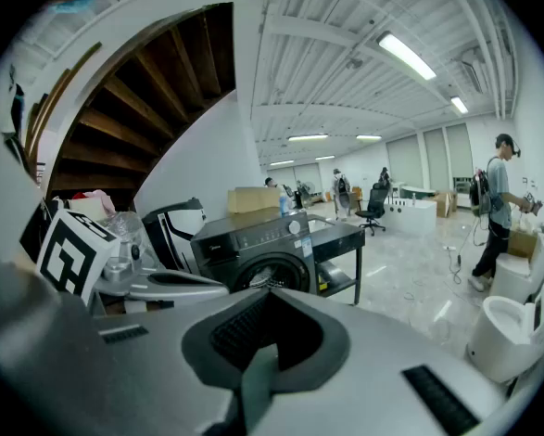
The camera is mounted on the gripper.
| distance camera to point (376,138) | 4.0 m |
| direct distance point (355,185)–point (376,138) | 2.0 m |
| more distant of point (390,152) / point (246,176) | Point (390,152) |
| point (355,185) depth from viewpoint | 5.3 m |
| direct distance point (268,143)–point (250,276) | 4.2 m |
